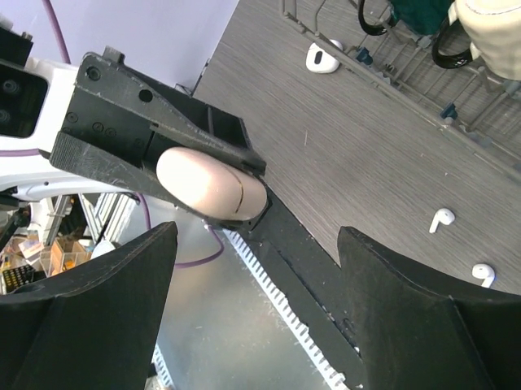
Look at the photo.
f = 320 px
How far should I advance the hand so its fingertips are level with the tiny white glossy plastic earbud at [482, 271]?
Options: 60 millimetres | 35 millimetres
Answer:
60 millimetres
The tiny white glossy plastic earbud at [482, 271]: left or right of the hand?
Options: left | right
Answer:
right
